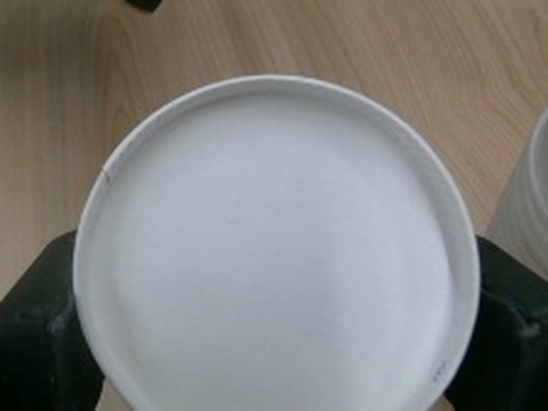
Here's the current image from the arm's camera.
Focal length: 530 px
Operator: how far is the point at (243, 187) from the point at (108, 184) in real life
Robot: ~2.0 cm.
Operator: how far away is the point at (480, 307) from the camera in this shot
Robot: ~8.2 cm.
Operator: Q: distance between the point at (480, 307) and the point at (517, 314)?
Robot: ~0.7 cm.
Operator: distance from camera to the point at (108, 184)?
Robot: ~7.9 cm.
Operator: Give me the depth of the point at (243, 187).
Robot: ~8.1 cm.
Operator: The point at (517, 314) — depth?
Robot: ~7.5 cm.
